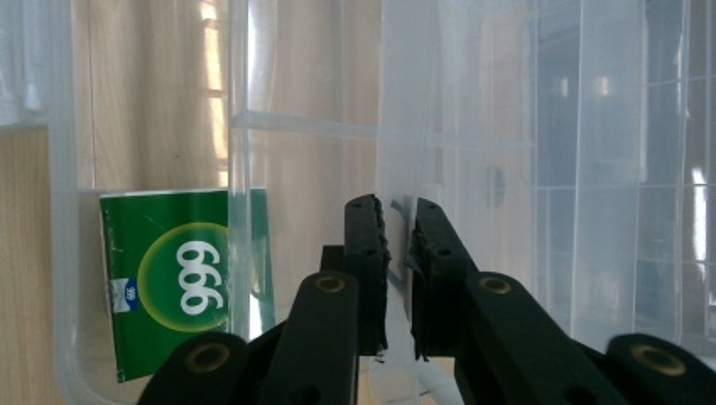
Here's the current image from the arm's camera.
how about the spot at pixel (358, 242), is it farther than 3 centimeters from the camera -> yes
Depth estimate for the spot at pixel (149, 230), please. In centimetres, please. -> 16.9 centimeters
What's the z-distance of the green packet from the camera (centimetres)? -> 17.7 centimeters
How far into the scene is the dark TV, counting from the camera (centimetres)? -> I can't spot any dark TV.
